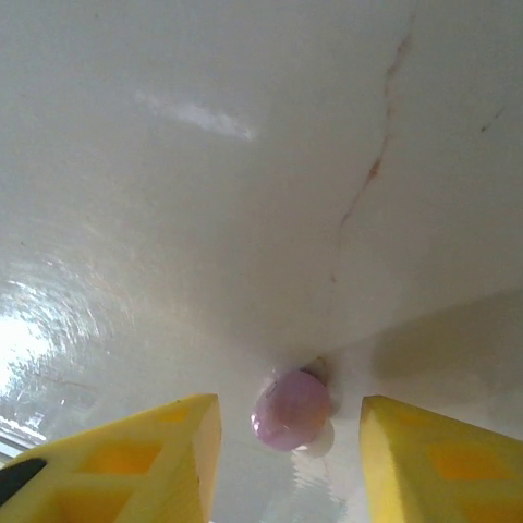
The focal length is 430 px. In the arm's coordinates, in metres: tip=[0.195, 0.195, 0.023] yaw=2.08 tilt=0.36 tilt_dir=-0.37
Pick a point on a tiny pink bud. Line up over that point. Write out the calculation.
Tiny pink bud: at (290, 409)
Where the gripper would land: (296, 396)
Error right in the image ≈ -0.001 m
Error up in the image ≈ -0.003 m
Image right, in the arm's axes = (cos(yaw), sin(yaw)) = (cos(2.08), sin(2.08)) = (-0.487, 0.873)
Image up, in the arm's axes = (-sin(yaw), cos(yaw)) = (-0.873, -0.487)
Move = error right * image right + error up * image up = -0.001 * (-0.487, 0.873) + (-0.003) * (-0.873, -0.487) = (0.003, 0.001) m
Goal = tip + move = (0.195, 0.195) + (0.003, 0.001) = (0.198, 0.196) m
Distance to move = sqrt(0.003^2 + 0.001^2) = 0.003 m
Lined up to begin with (within 0.02 m)? 0.003 < 0.02, so yes
